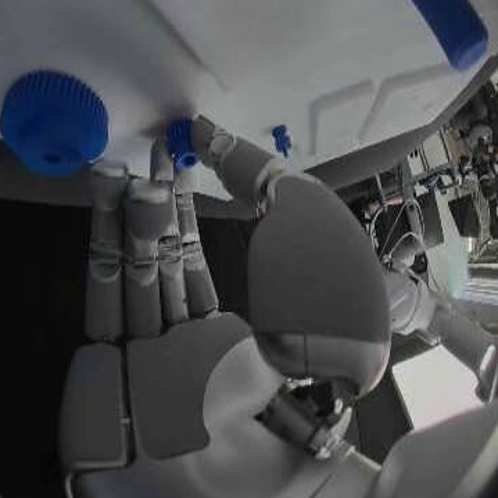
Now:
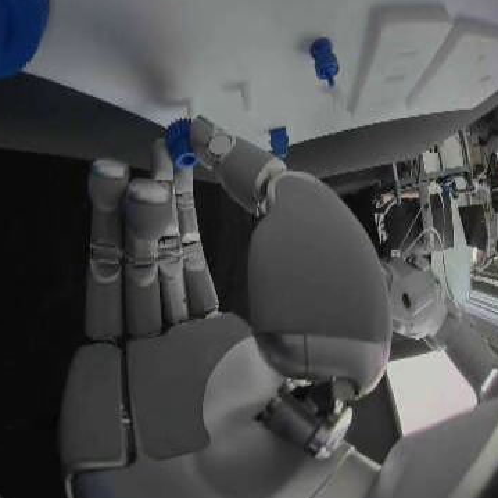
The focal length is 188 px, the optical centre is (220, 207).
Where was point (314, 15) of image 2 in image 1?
[271, 116]
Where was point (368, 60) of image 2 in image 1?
[315, 128]
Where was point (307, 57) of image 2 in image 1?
[270, 135]
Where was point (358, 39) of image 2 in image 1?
[305, 118]
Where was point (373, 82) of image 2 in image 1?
[325, 137]
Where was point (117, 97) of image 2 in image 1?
[139, 171]
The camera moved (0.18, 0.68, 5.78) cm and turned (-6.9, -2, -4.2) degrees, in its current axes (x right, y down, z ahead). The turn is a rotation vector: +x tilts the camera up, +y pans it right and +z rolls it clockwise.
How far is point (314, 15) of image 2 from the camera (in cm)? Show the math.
Same point in image 1: (271, 116)
Lens distortion: too large to triangulate
Depth ≈ 6.6 cm
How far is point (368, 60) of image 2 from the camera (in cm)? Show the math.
Same point in image 1: (315, 128)
Lens distortion: too large to triangulate
Depth ≈ 8.3 cm
